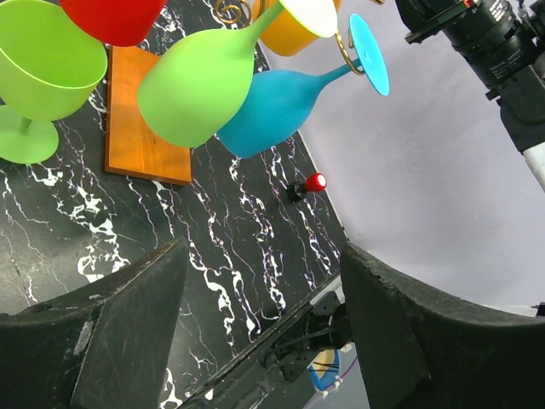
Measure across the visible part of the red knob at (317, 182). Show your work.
Physical size ~ 4.0 cm
Edge pixels: (305, 182), (326, 182)
Size in pixels = 326 - 305 = 21 px
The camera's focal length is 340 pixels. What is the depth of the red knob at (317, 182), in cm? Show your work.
Depth = focal length * physical size / size in pixels = 340 * 4.0 / 21 = 64.8 cm
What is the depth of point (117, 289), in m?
0.09
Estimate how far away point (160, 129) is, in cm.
29.8
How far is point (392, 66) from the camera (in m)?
0.65
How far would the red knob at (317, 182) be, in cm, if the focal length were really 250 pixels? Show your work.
Depth = focal length * physical size / size in pixels = 250 * 4.0 / 21 = 47.6 cm
